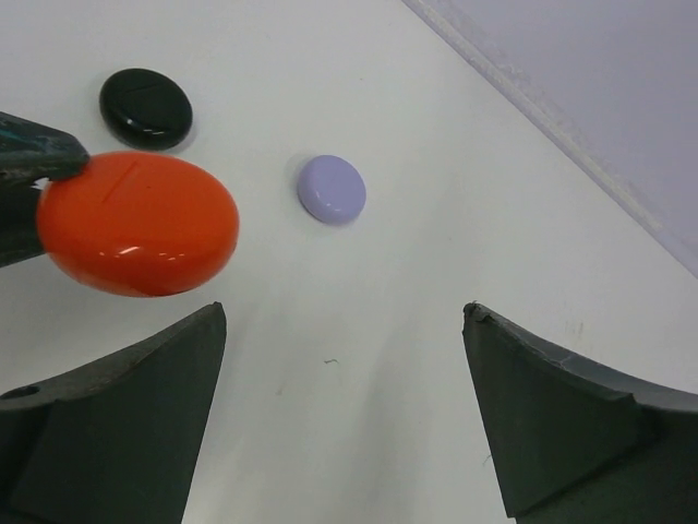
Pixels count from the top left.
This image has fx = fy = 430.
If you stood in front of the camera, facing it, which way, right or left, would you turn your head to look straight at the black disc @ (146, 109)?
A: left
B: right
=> B
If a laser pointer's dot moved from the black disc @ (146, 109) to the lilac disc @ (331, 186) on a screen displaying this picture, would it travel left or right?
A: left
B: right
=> B
